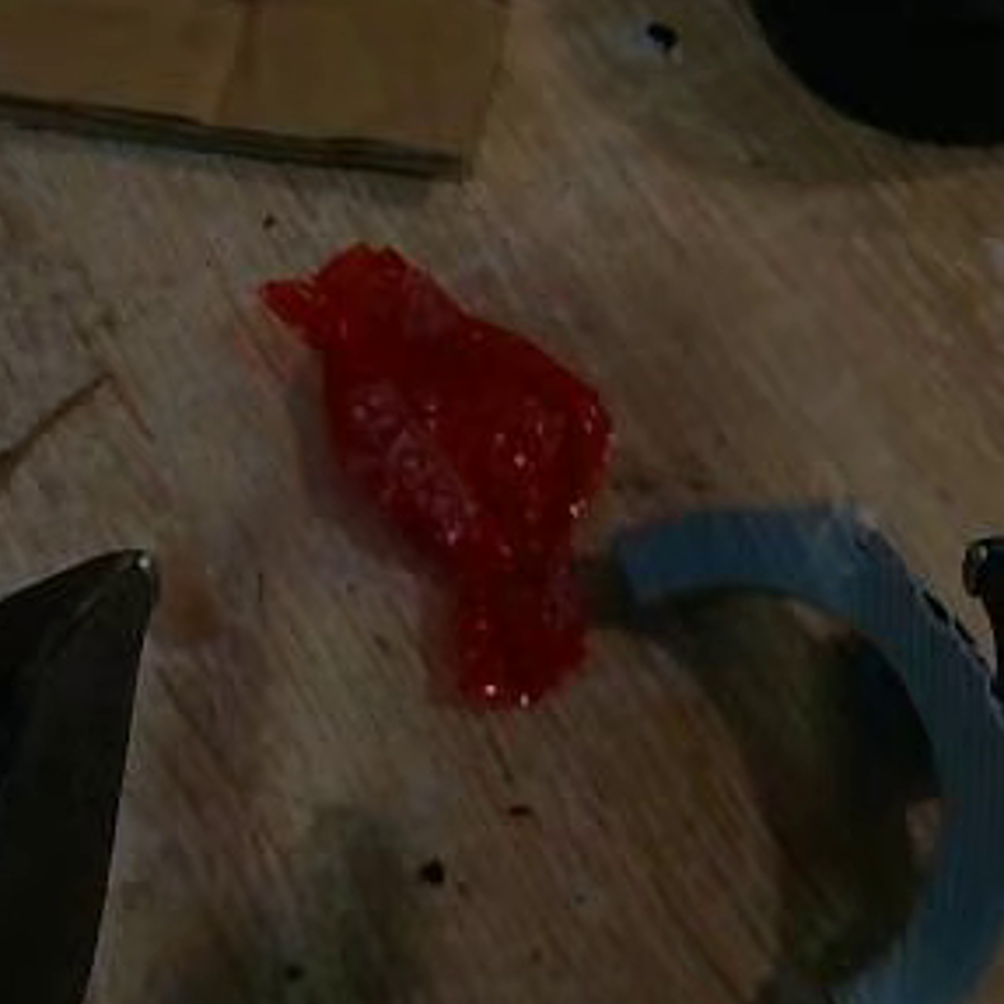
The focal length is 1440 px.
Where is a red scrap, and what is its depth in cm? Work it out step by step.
Pixel: (463, 425)
Endpoints: (373, 249), (583, 641)
Size in the image = √((583 − 373)² + (641 − 249)²) = 445 px
Physical size ≈ 6.3 cm
Distance from the camera = focal length × physical size / size in the image = 1440 × 6.3 / 445 = 20.4 cm
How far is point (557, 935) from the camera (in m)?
0.17
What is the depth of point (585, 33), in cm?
22.5
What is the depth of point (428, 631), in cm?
18.3
